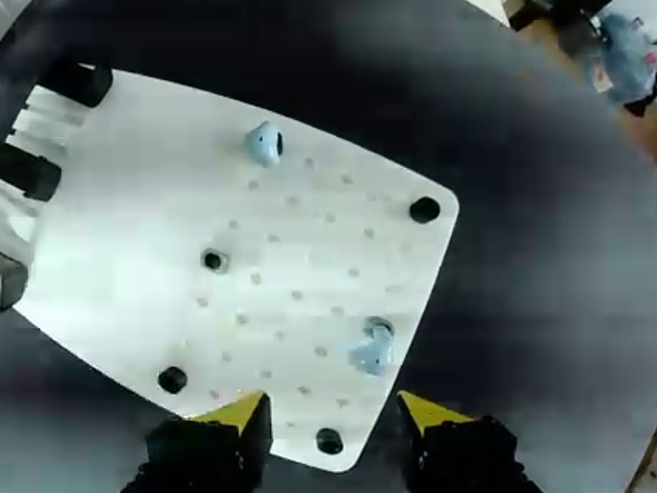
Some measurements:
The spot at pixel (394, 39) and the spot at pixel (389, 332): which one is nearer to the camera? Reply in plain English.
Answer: The spot at pixel (389, 332) is nearer.
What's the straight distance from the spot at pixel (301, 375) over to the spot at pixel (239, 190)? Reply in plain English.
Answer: About 3.6 inches.
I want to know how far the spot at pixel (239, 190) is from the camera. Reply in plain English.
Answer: 5.9 inches or so.
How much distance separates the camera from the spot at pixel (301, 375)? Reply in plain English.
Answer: About 5.6 inches from the camera.
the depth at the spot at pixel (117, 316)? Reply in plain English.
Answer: About 5.4 inches.
